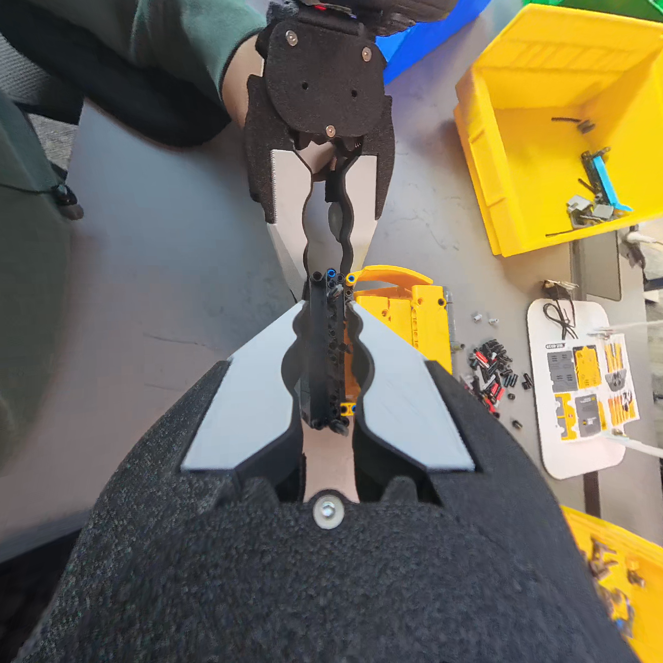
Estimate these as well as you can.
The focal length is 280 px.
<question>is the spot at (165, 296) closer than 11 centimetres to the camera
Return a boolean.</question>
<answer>false</answer>
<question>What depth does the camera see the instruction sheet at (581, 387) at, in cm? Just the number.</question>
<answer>35.9</answer>
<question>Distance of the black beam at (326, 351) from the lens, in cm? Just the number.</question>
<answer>17.7</answer>
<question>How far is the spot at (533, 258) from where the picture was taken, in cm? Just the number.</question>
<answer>37.7</answer>
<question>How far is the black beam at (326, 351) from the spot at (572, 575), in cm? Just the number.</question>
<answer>14.0</answer>
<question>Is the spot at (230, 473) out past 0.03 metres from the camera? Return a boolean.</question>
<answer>true</answer>
